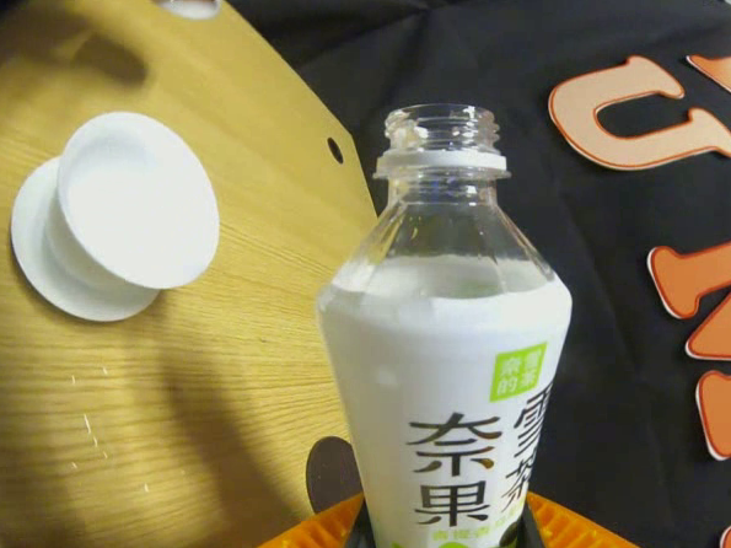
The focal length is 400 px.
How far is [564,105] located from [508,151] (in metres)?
0.15

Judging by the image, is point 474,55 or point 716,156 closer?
point 716,156

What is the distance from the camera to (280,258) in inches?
13.45

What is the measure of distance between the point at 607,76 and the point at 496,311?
0.73 m

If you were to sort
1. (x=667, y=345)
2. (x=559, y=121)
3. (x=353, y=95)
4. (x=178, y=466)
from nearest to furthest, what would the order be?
(x=178, y=466) → (x=667, y=345) → (x=559, y=121) → (x=353, y=95)

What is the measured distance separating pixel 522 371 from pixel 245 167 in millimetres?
348

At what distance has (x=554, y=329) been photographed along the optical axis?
0.07 metres

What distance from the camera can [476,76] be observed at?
0.61 metres

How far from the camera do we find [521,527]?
0.317ft

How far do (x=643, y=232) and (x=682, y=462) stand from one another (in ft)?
1.21

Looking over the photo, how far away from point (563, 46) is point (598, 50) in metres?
0.07

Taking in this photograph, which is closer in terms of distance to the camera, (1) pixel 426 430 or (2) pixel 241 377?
(1) pixel 426 430

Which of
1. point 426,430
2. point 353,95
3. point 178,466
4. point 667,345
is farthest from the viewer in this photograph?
point 353,95

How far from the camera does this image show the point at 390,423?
8.0 cm

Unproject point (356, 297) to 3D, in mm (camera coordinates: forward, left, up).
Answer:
(78, 2, -5)

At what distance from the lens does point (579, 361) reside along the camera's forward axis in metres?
0.45

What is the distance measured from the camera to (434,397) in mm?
73

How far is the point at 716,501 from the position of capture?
0.906ft

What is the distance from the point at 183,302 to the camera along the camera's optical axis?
214 millimetres

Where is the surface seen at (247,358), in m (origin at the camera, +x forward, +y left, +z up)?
(0.240, 0.077, -0.058)

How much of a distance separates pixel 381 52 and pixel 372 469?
30.45 inches

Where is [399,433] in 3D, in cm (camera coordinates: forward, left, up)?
(7.9, -0.7, -3.9)

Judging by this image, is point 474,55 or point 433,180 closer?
point 433,180
